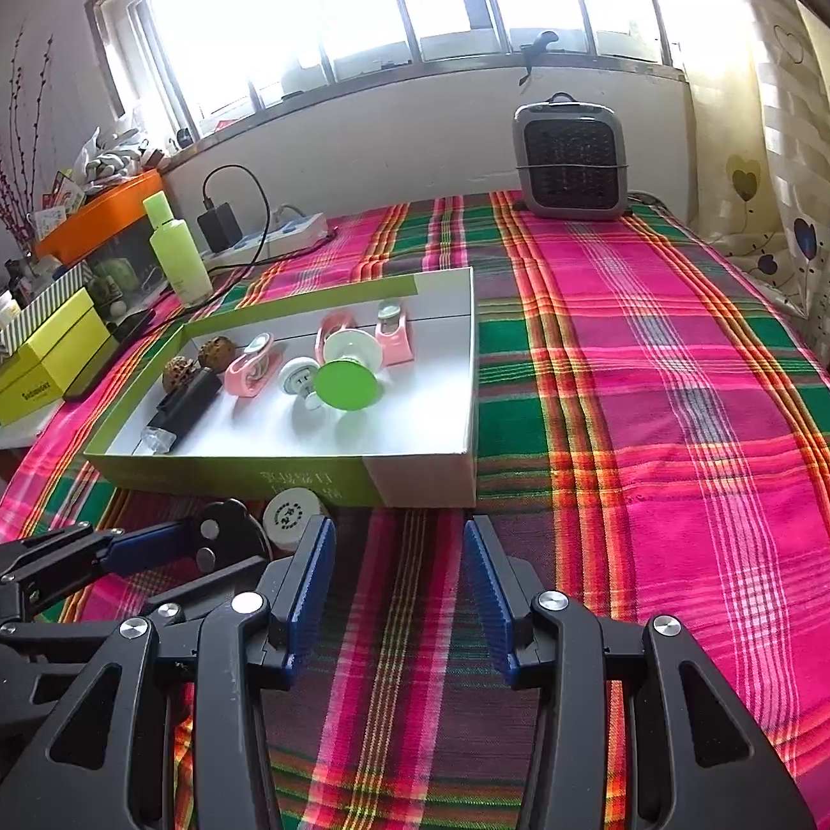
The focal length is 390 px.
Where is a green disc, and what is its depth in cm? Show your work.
Position in the image: (343, 384)
Edge pixels: (316, 374), (376, 395)
Span in pixels = √((376 - 316)² + (395 - 374)²) = 64 px
Physical span ≈ 3.3 cm
Depth = focal length × physical span / span in pixels = 390 × 3.3 / 64 = 20.1 cm
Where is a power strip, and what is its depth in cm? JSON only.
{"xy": [304, 232], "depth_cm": 44.5}
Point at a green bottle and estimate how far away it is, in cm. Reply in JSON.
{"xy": [173, 243], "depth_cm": 37.3}
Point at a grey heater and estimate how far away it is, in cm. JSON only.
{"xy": [570, 145], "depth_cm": 28.7}
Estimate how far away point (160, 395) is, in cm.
27.0
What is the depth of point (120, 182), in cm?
43.4
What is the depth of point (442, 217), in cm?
42.6
